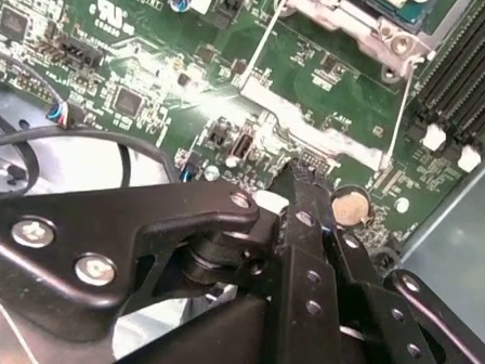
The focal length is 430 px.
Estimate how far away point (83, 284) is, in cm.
6.5
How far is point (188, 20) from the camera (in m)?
0.19
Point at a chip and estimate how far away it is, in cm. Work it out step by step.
Position in the image: (11, 24)
Endpoints: (8, 38), (17, 12)
Size in the image = √((17 − 8)² + (38 − 12)²) = 28 px
Actual size ≈ 1.2 cm
Distance = focal length × actual size ÷ size in the image = 430 × 1.2 ÷ 28 = 18.4 cm
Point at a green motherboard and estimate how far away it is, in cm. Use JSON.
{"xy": [146, 65], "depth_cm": 19.8}
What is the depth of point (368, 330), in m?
0.09
